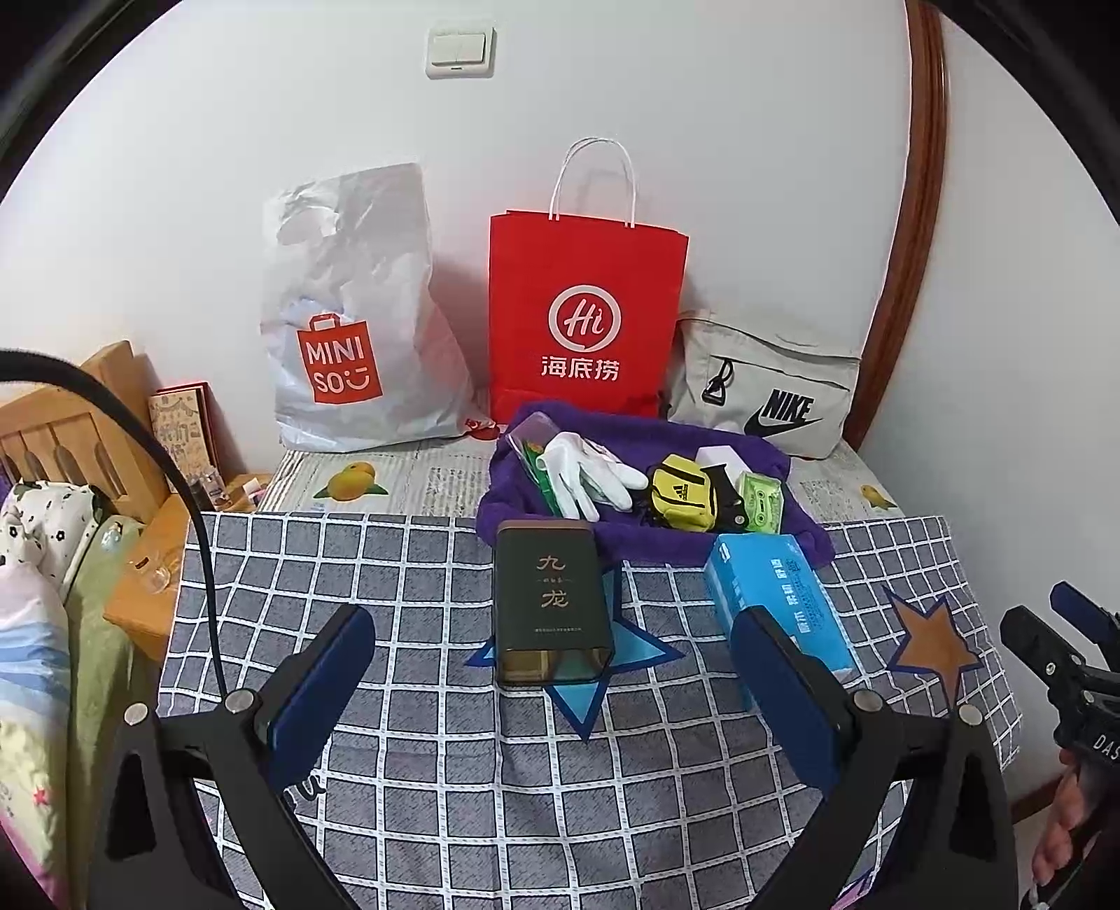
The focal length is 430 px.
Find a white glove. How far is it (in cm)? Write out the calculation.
Location: (585, 472)
Endpoints: (542, 453), (626, 511)
Span in the image = sqrt((626 - 542)^2 + (511 - 453)^2) = 102 px
Physical span: about 10.1 cm
Depth = focal length * physical span / span in the image = 430 * 10.1 / 102 = 42.6 cm
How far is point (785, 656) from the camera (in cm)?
8.2
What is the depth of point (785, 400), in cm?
53.7
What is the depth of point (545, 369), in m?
0.524
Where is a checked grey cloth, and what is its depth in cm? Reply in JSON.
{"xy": [464, 794], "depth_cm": 22.9}
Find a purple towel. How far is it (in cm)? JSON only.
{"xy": [639, 440], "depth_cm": 55.3}
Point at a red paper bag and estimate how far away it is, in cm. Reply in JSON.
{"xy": [585, 295], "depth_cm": 46.1}
